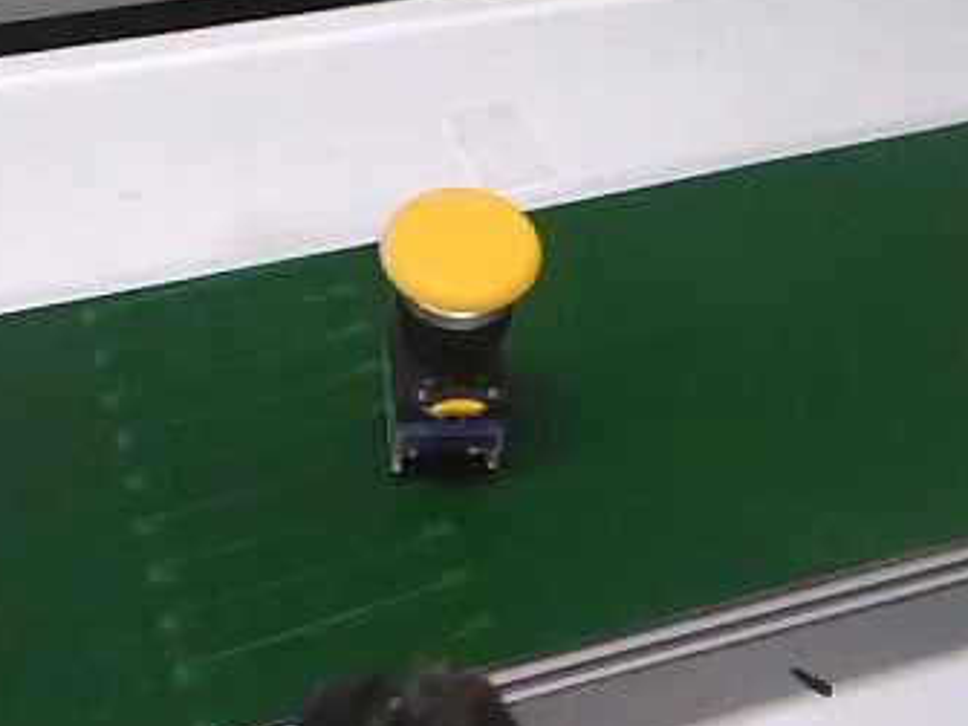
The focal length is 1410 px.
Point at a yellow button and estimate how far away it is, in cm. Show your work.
Location: (463, 253)
Edge pixels: (382, 250), (541, 250)
Span in pixels = 541 − 382 = 159 px
Real span ≈ 3.7 cm
Distance from the camera = focal length × real span / span in pixels = 1410 × 3.7 / 159 = 32.8 cm
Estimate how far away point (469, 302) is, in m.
0.321
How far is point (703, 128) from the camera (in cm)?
58.0
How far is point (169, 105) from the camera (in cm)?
56.9
